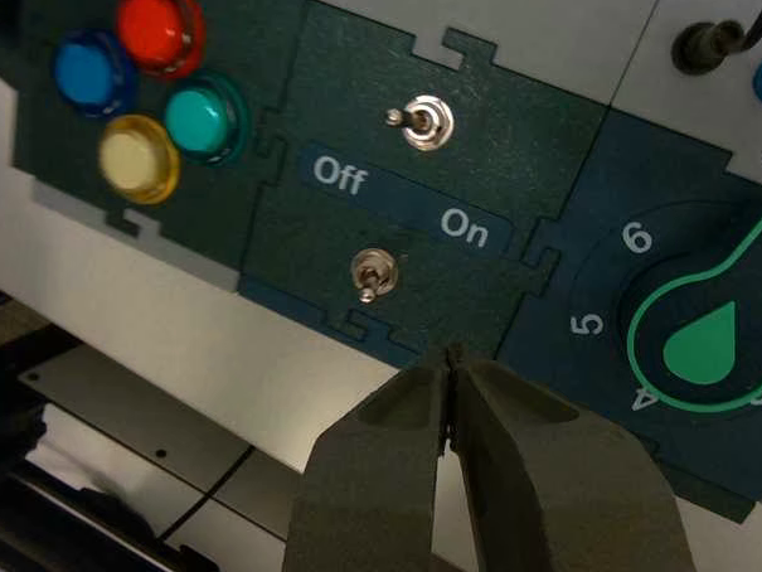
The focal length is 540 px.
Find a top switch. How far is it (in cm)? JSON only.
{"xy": [427, 121], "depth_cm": 16.9}
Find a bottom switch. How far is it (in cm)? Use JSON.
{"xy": [370, 274], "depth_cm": 18.7}
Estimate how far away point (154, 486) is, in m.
0.464
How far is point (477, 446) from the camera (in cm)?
10.5
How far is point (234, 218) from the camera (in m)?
0.197
